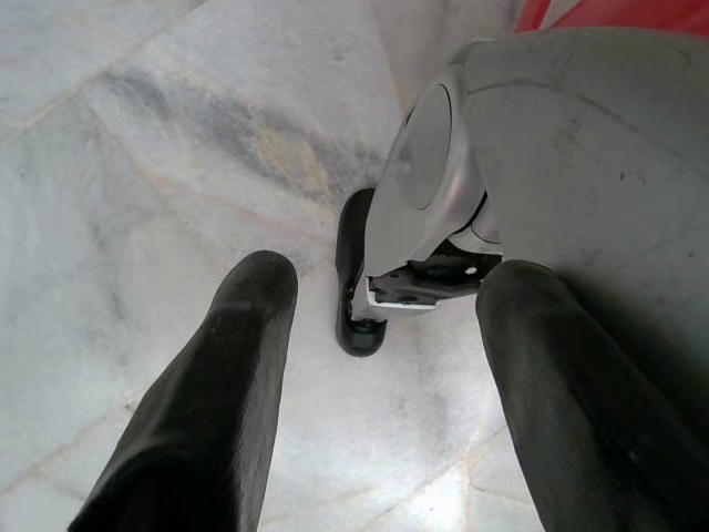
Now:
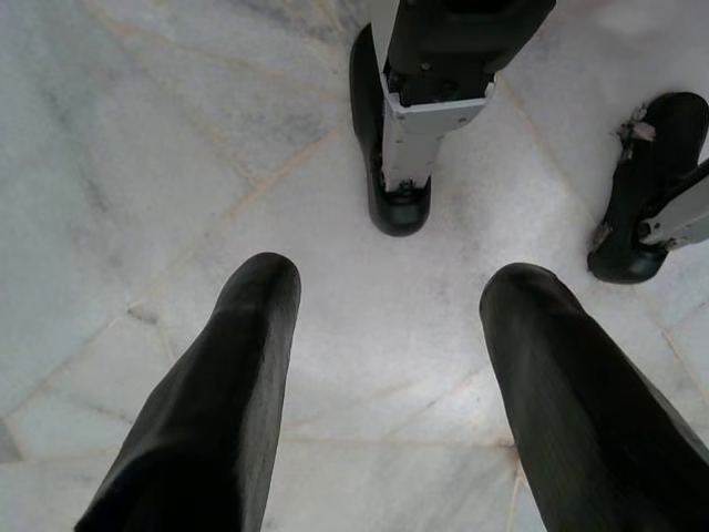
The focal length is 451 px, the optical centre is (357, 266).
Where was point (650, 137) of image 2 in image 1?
hidden
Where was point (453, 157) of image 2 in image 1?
hidden
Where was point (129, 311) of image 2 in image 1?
[126, 406]
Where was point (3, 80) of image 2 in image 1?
[62, 212]
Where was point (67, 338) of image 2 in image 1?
[66, 427]
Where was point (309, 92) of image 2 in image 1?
[300, 237]
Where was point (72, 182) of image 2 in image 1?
[99, 293]
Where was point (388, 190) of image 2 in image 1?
[353, 319]
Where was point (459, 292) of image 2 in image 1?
[415, 407]
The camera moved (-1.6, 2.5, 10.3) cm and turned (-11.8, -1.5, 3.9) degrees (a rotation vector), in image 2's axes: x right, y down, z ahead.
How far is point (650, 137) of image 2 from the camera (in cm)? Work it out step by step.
Same point in image 1: hidden, so can't triangulate
Depth: about 45.0 cm
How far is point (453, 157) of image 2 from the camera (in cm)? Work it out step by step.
Same point in image 1: hidden, so can't triangulate
Depth: about 46.9 cm
